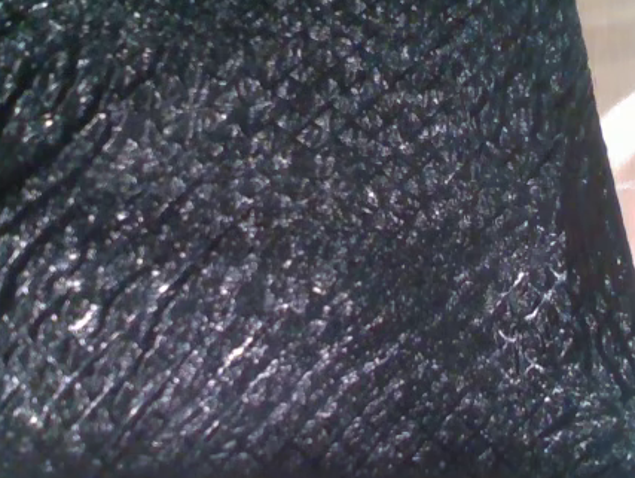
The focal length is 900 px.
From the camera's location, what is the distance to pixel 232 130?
0.859ft

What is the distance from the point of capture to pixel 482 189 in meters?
0.266

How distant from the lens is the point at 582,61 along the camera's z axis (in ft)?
0.990

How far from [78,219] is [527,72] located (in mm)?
148

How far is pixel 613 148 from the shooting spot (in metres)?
0.397

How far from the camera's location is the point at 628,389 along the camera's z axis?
250 mm

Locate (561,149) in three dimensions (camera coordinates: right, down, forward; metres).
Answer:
(0.075, -0.027, 0.279)

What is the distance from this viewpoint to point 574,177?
27.6cm

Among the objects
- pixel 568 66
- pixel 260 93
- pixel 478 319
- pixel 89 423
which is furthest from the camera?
pixel 568 66

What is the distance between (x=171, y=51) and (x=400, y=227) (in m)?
0.086

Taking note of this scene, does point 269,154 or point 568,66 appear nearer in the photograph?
point 269,154

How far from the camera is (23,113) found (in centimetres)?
25.4

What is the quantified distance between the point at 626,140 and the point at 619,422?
0.188m

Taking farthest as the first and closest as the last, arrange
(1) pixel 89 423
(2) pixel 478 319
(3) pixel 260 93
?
1. (3) pixel 260 93
2. (2) pixel 478 319
3. (1) pixel 89 423

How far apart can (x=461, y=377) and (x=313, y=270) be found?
0.049 meters

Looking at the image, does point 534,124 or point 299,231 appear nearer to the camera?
point 299,231

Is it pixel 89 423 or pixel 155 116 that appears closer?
pixel 89 423

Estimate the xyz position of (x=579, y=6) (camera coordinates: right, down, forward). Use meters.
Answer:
(0.122, -0.108, 0.430)

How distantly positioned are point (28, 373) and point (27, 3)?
0.377 feet

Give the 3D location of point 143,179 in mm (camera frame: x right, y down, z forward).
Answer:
(-48, -16, 249)

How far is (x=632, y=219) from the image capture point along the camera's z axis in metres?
0.383

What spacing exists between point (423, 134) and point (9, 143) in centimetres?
11.8

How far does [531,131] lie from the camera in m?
0.280
